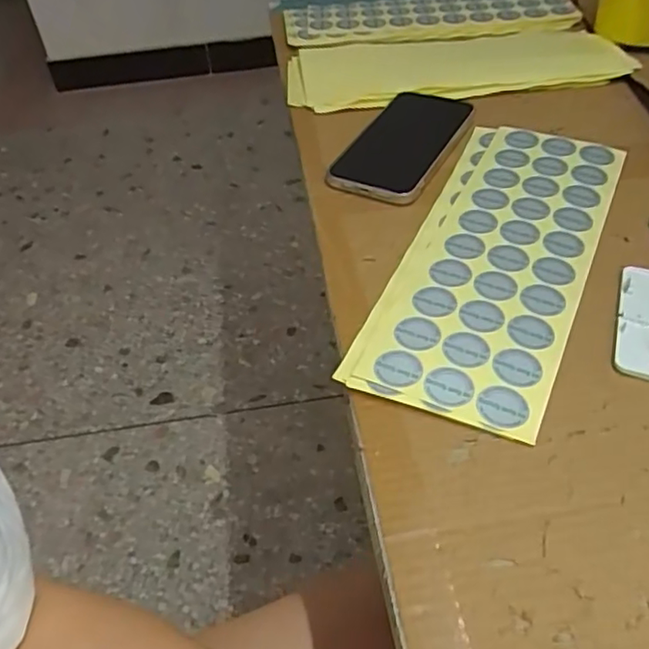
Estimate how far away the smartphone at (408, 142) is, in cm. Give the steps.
Edge pixels: (326, 182), (472, 105)
Actual span parallel to the image plane ≈ 13.5 cm
Span in pixels = √((472 - 326)² + (182 - 105)²) = 165 px
Focal length ≈ 600 px
Distance = focal length · actual span / span in pixels = 600 · 13.5 / 165 = 49.1 cm
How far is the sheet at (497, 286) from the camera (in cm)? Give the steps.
Edge pixels: (525, 129), (435, 414)
Actual span parallel to the image plane ≈ 19.8 cm
Span in pixels = √((525 - 435)² + (414 - 129)²) = 299 px
Distance = focal length · actual span / span in pixels = 600 · 19.8 / 299 = 39.7 cm
